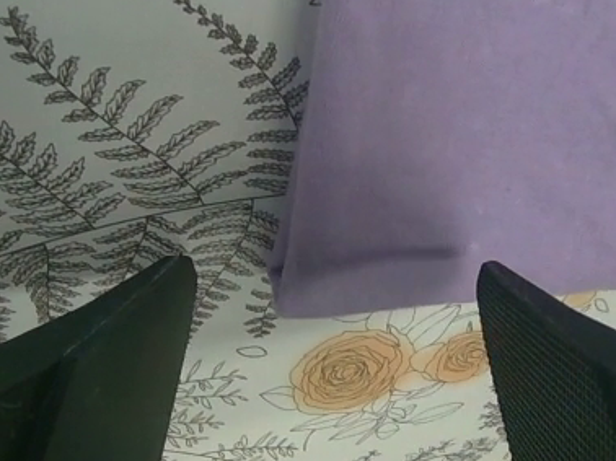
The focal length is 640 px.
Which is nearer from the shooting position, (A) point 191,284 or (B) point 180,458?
(A) point 191,284

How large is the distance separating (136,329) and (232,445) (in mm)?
115

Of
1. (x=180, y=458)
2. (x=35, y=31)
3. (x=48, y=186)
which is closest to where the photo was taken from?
(x=35, y=31)

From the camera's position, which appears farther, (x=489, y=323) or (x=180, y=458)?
(x=180, y=458)

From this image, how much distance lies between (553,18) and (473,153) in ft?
0.11

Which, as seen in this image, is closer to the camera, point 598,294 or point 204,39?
point 204,39

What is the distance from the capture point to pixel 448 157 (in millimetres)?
145

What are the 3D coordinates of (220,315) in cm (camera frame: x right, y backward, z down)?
(-2.3, -17.3, 2.2)

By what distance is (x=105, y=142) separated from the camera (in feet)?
0.43

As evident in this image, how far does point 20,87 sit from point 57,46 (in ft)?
0.04

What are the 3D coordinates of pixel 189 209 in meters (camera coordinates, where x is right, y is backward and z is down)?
(-0.027, -0.148, -0.005)

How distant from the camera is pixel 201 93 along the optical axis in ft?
0.43

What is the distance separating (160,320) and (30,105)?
0.05m

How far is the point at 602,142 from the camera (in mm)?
153

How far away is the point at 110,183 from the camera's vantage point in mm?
139

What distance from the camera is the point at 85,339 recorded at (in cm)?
9.6

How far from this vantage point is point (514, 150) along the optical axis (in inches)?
5.84

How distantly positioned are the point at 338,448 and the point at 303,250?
0.11 metres

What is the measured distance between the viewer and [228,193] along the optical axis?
148mm

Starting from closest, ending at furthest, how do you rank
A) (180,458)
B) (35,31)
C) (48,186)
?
(35,31) → (48,186) → (180,458)

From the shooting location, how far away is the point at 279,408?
20.7 cm

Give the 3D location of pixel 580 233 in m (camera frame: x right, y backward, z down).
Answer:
(0.074, -0.171, 0.001)

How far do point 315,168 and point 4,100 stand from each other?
6.2cm
